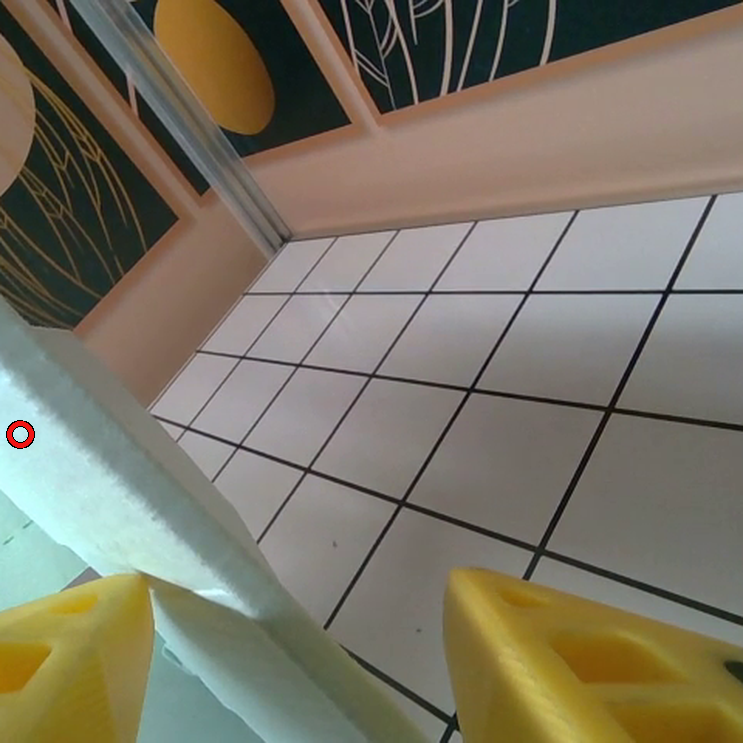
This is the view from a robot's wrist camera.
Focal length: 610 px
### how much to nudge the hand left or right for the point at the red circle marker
4 centimeters to the left

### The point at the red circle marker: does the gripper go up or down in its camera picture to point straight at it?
up

